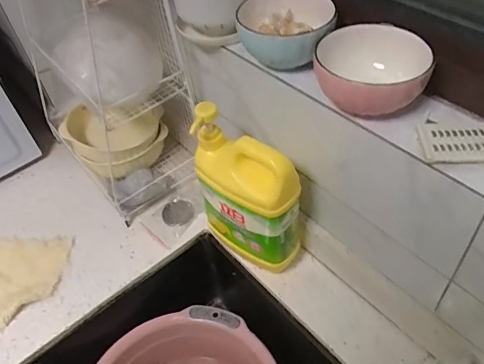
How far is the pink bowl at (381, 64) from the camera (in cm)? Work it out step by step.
Endpoints: (313, 68), (434, 68)
Real size: about 12.2 cm
Size in pixels = 434 - 313 = 121 px
Focal length: about 440 px
Distance = focal length * real size / size in pixels = 440 * 12.2 / 121 = 44.4 cm
